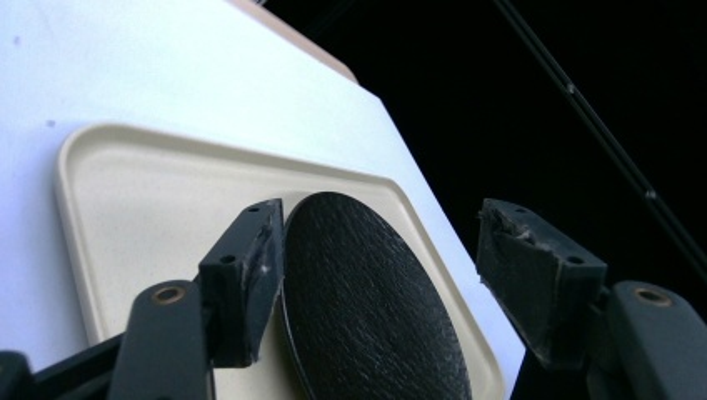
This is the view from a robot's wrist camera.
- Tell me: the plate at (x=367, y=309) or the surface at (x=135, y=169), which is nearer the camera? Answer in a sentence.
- The nearer one is the surface at (x=135, y=169).
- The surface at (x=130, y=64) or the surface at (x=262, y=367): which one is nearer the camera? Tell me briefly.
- the surface at (x=262, y=367)
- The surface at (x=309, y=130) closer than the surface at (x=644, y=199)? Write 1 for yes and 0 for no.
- 1
